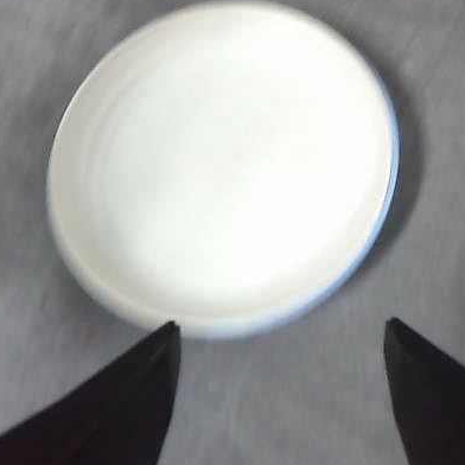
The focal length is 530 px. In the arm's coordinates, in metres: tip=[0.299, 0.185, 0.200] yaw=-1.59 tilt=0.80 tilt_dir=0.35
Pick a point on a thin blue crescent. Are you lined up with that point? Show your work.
Thin blue crescent: pixel (393, 176)
Going straight down, the gripper lands at: (396, 382)
Gap right in the picture: about 0.010 m
Gap up in the picture: about 0.099 m
Picture right, in the arm's axes = (cos(yaw), sin(yaw)) = (cos(-1.59), sin(-1.59)) = (-0.019, -1.000)
Picture up, in the arm's axes = (-sin(yaw), cos(yaw)) = (1.000, -0.019)
Move = gap right * picture right + gap up * picture up = 0.010 * (-0.019, -1.000) + 0.099 * (1.000, -0.019) = (0.099, -0.012) m
New position = tip + move = (0.299, 0.185) + (0.099, -0.012) = (0.398, 0.173) m
Length of the move = sqrt(0.099^2 + (-0.012)^2) = 0.100 m
Lined up (within 0.02 m)? 0.100 >= 0.02, so no
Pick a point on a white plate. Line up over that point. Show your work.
White plate: pixel (224, 164)
Going straight down, the gripper lands at: (396, 382)
Gap right in the picture: about -0.094 m
Gap up in the picture: about 0.129 m
Picture right, in the arm's axes = (cos(yaw), sin(yaw)) = (cos(-1.59), sin(-1.59)) = (-0.019, -1.000)
Picture up, in the arm's axes = (-sin(yaw), cos(yaw)) = (1.000, -0.019)
Move = gap right * picture right + gap up * picture up = -0.094 * (-0.019, -1.000) + 0.129 * (1.000, -0.019) = (0.131, 0.092) m
New position = tip + move = (0.299, 0.185) + (0.131, 0.092) = (0.430, 0.277) m
Length of the move = sqrt(0.131^2 + 0.092^2) = 0.160 m
Lined up to begin with (within 0.02 m)? 0.160 >= 0.02, so no
